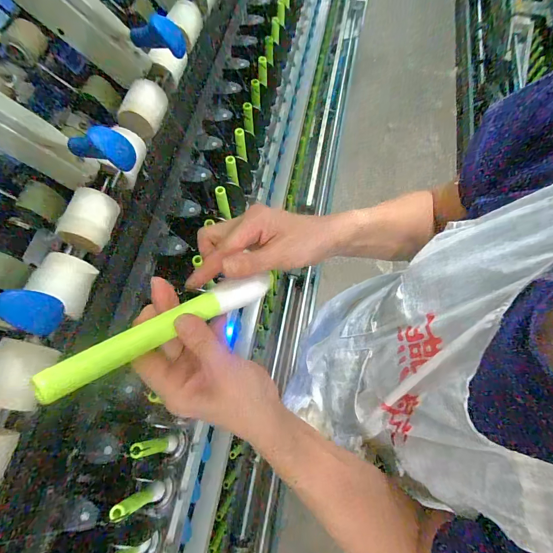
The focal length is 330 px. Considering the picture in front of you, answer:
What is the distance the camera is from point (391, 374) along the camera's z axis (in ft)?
1.159

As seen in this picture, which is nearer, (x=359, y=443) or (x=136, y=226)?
(x=359, y=443)

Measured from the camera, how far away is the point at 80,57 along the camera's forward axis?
345 millimetres

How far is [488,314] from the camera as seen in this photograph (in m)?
0.251

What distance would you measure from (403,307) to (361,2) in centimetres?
191.5

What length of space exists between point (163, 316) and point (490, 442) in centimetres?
23.6

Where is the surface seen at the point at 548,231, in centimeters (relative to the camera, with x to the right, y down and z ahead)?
(17.8, -2.9, 22.0)

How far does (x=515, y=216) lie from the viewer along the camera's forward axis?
242mm

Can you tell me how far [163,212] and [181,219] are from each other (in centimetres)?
2.9

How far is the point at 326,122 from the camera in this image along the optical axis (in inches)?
63.80

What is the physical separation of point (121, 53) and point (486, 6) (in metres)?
2.222

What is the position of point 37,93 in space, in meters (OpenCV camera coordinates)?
(-0.241, -0.185, 0.334)

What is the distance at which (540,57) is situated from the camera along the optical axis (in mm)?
1480

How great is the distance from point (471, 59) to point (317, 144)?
1122mm

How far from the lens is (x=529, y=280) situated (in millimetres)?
226

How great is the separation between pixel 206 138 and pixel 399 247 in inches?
15.47

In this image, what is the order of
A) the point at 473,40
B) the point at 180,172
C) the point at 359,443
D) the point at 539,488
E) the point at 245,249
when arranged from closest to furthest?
the point at 539,488 → the point at 245,249 → the point at 359,443 → the point at 180,172 → the point at 473,40

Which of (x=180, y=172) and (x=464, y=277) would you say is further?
(x=180, y=172)

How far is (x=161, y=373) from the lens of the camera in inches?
9.52

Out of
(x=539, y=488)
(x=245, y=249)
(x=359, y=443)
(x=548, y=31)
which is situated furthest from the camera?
(x=548, y=31)

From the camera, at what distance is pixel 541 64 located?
1.480 metres

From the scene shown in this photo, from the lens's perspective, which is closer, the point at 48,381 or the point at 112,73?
the point at 48,381

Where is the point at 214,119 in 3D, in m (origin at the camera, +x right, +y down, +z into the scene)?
(-0.114, -0.285, 0.605)
